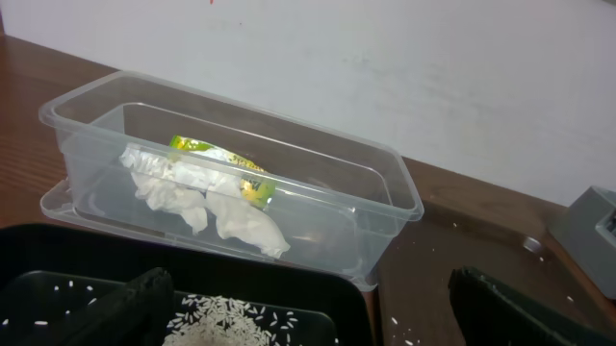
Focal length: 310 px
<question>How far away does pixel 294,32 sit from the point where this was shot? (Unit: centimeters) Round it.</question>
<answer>That's 53 cm.</answer>
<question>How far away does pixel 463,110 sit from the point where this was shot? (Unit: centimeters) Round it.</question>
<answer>That's 60 cm.</answer>
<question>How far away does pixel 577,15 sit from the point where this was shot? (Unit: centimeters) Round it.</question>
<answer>That's 52 cm.</answer>
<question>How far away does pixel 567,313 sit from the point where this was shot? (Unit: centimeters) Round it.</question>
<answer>That's 37 cm.</answer>
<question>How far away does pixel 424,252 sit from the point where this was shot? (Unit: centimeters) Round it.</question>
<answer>That's 39 cm.</answer>
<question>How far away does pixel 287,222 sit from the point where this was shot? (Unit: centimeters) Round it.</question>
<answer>That's 28 cm.</answer>
